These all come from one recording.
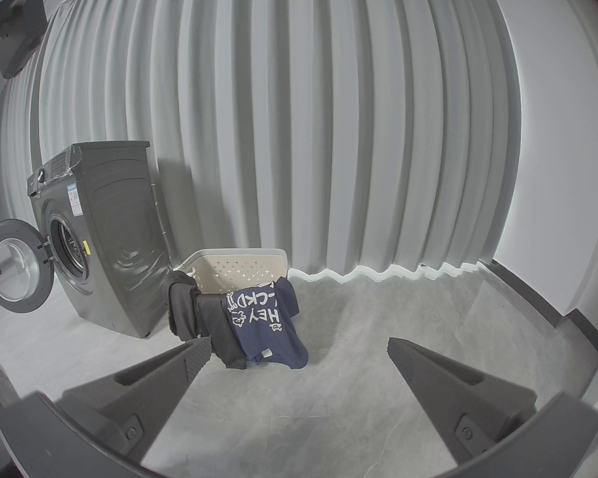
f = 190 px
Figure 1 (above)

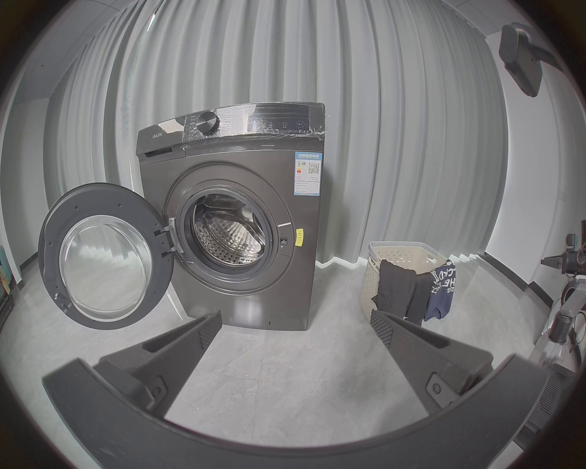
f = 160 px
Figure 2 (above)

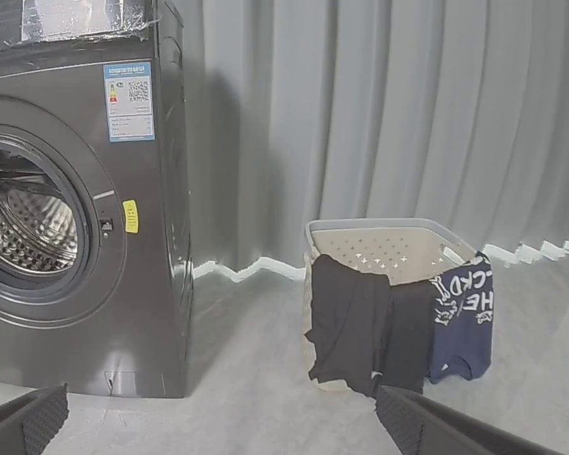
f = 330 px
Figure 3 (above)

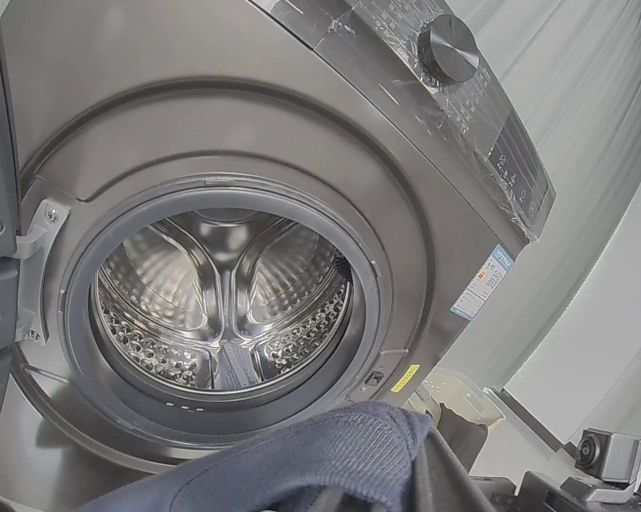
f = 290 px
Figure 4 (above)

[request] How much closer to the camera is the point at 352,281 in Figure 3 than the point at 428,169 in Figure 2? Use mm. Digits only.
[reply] 281
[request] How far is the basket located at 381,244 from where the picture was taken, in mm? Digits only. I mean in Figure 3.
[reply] 903
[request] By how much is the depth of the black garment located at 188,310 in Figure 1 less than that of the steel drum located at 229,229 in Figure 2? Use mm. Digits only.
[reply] 289
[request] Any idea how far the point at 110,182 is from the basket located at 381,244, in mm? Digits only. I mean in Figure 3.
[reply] 695
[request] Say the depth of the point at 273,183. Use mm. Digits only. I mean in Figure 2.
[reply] 399
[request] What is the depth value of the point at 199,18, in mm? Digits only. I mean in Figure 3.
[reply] 885
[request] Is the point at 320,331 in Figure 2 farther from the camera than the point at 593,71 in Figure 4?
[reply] no
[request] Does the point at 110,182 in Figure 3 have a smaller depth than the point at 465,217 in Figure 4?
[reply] no
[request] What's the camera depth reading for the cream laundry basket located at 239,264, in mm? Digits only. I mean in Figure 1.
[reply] 754
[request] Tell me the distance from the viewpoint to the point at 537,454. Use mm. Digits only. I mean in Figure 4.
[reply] 1338
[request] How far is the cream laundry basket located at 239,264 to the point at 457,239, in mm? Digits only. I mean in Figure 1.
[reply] 1353
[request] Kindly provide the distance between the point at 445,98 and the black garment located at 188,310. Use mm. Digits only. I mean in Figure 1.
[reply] 1518
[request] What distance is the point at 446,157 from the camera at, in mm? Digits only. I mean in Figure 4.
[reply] 254
